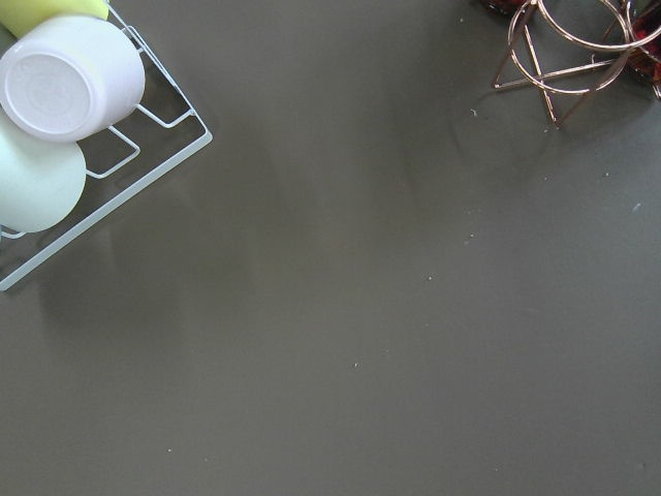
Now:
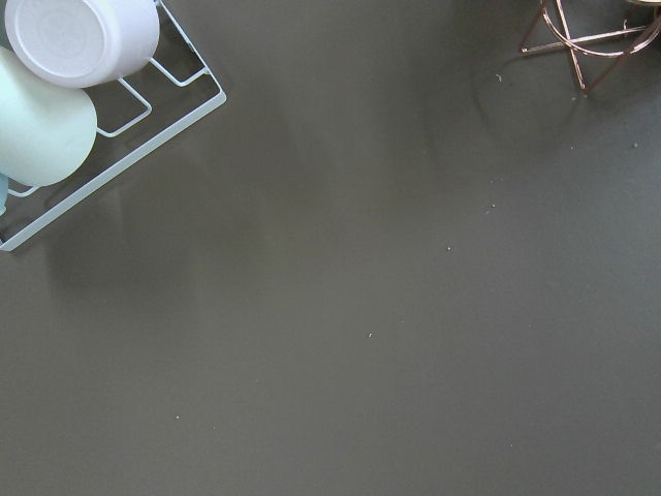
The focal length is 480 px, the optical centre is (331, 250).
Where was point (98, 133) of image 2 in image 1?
[89, 176]
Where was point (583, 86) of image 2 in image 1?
[554, 119]
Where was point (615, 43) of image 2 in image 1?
[583, 77]
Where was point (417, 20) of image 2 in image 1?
[394, 58]
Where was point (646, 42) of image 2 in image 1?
[609, 80]
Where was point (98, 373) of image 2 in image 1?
[92, 409]
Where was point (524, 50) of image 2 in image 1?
[496, 85]
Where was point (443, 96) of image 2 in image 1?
[421, 131]
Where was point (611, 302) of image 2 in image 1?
[588, 327]
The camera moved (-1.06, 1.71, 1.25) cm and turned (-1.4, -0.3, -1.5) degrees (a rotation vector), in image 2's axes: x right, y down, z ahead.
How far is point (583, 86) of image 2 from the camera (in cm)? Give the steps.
Same point in image 1: (554, 119)
Lens distortion: small
With the camera's turn undone = (554, 119) rotated by (1.4, 0.3, 1.5) degrees = (562, 112)
Shift in y = 112 − 86 = 26 px
Pixels from centre = 112 − 250 = -138 px
Depth = (focal length × move down − pixels from centre × move ahead) ÷ shift = (480 × 1.71 − (-138) × 1.25) ÷ 26 = (820.8 − (-172.5)) ÷ 26 = 993.3 ÷ 26 = 38.2 cm
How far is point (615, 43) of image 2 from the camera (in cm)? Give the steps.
Same point in image 1: (583, 77)
Lens distortion: small
With the camera's turn undone = (583, 77) rotated by (1.4, 0.3, 1.5) degrees = (593, 70)
Shift in y = 70 − 43 = 27 px
Pixels from centre = 70 − 250 = -180 px
Depth = (focal length × move down − pixels from centre × move ahead) ÷ shift = (480 × 1.71 − (-180) × 1.25) ÷ 27 = (820.8 − (-225)) ÷ 27 = 1045.8 ÷ 27 = 38.7 cm
